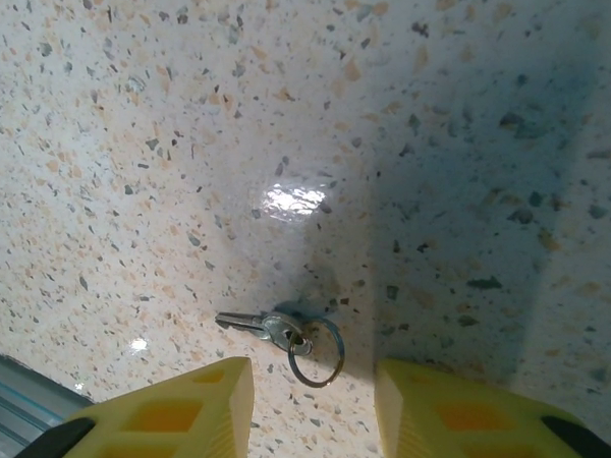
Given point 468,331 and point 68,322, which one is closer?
point 468,331

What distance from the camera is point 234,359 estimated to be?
88mm

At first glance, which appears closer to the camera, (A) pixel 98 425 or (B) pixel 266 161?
(A) pixel 98 425

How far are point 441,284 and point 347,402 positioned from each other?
43 millimetres

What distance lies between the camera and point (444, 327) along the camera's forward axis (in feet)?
0.261

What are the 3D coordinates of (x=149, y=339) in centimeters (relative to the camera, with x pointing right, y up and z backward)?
(-5.1, -3.6, -12.9)

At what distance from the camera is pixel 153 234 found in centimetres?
10.8

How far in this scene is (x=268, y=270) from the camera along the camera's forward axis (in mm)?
94

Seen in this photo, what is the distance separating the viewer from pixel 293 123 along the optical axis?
0.253 feet

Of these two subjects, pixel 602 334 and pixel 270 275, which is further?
pixel 270 275

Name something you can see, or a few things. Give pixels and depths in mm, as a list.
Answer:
- speckled counter (134, 133): 97 mm

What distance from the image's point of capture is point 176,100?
8.8 cm

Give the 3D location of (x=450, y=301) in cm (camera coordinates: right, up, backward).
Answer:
(2.8, -1.4, -7.7)

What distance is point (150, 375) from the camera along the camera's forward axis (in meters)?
0.137

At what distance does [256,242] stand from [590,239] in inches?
2.53

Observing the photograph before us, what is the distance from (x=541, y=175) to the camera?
6.2 centimetres

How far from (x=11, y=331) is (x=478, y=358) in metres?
0.193
